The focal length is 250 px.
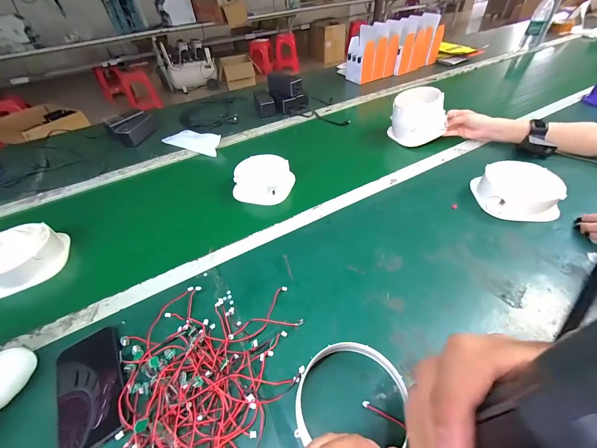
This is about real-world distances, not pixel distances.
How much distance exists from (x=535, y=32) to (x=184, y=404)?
6.000ft

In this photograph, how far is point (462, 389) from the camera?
104 mm

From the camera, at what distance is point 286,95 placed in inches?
33.18

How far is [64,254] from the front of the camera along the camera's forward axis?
0.499 m

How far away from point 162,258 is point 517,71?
1859mm

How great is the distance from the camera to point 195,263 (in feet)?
1.509

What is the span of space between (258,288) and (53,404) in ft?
0.918

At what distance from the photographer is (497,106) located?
1429mm

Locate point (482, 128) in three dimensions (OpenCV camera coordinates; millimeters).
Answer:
(469, -244, 650)

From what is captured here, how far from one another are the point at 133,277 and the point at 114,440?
0.528 m

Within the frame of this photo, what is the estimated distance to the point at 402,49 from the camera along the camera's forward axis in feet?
3.352

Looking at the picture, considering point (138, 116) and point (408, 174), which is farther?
point (138, 116)

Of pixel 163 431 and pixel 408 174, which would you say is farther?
pixel 408 174

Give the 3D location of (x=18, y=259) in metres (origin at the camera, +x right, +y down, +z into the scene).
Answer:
(-0.491, 0.062, 0.446)

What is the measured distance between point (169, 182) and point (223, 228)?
0.250 m

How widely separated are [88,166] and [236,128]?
16.94 inches

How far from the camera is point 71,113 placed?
57.37 inches

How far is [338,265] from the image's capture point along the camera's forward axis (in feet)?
1.401

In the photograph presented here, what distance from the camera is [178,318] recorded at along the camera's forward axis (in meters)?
0.389

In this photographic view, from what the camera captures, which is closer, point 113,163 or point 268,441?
point 268,441

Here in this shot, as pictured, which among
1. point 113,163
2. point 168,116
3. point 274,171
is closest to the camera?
point 274,171

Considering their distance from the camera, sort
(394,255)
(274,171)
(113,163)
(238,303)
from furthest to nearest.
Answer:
(113,163)
(274,171)
(394,255)
(238,303)

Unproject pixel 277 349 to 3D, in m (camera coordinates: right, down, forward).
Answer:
(-0.028, 0.171, 0.348)
